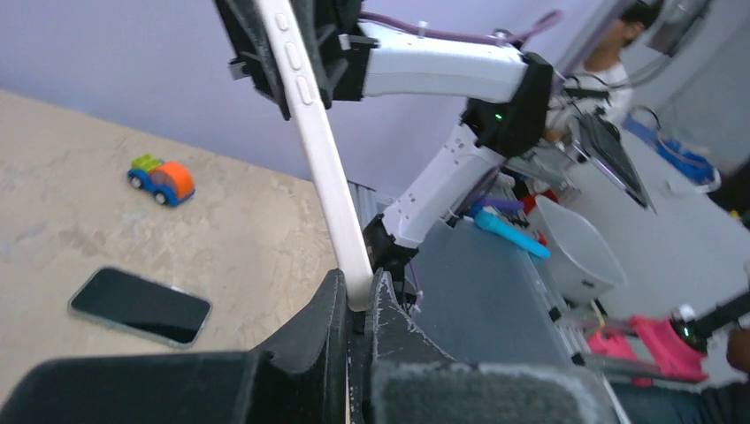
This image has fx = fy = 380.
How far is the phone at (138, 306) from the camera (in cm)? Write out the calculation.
Real span ≈ 15.0 cm
Endpoints: (81, 287), (201, 327)
Span in the image = √((201 - 81)² + (327 - 287)²) = 126 px
Distance = focal length · real span / span in the image = 380 · 15.0 / 126 = 45.2 cm
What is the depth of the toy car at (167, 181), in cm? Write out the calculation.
Real span ≈ 10.5 cm
Endpoints: (134, 160), (190, 197)
Span in the image = √((190 - 134)² + (197 - 160)²) = 67 px
Distance = focal length · real span / span in the image = 380 · 10.5 / 67 = 59.6 cm
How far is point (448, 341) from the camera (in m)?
0.684
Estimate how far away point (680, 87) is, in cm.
252.1
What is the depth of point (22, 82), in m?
0.665
